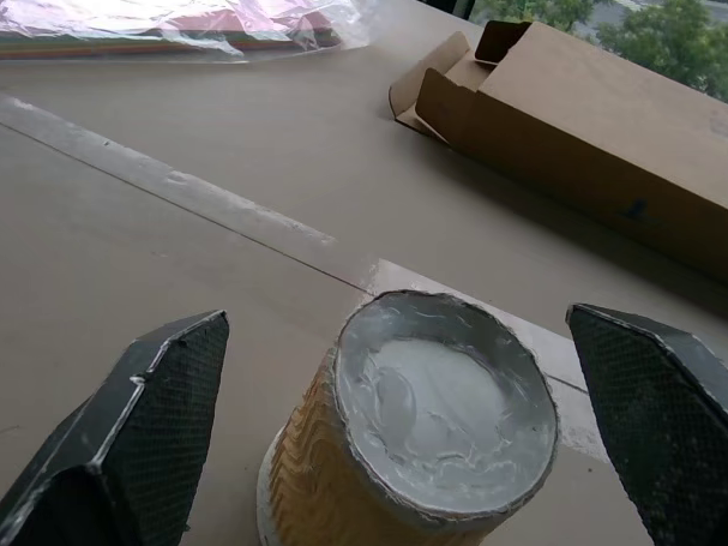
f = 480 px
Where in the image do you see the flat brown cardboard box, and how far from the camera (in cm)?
<601, 138>, 27.0 centimetres
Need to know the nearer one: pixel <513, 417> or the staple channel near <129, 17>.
I'd need a view that shows the staple channel, and this one doesn't.
